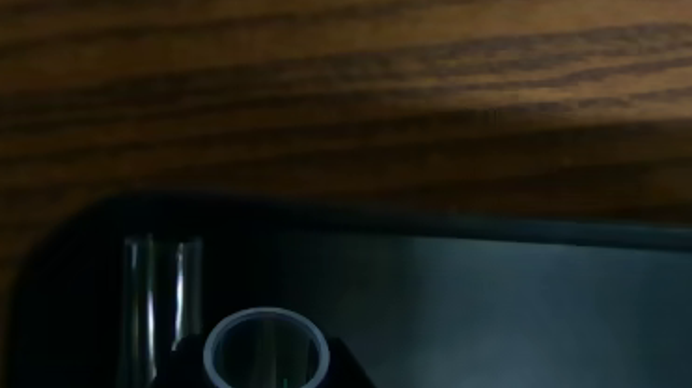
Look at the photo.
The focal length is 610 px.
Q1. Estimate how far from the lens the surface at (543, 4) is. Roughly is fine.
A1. 15 cm

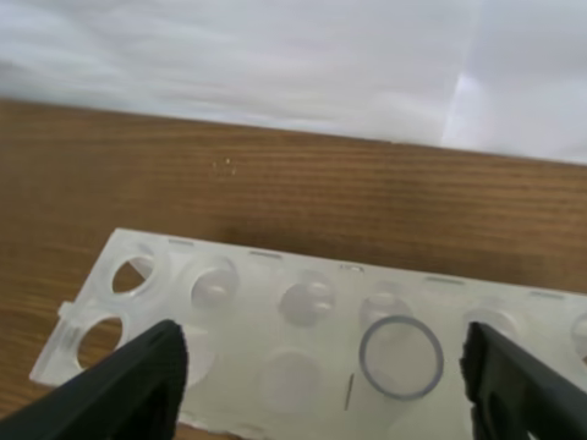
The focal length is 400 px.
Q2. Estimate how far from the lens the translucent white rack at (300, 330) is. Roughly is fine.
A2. 13 cm

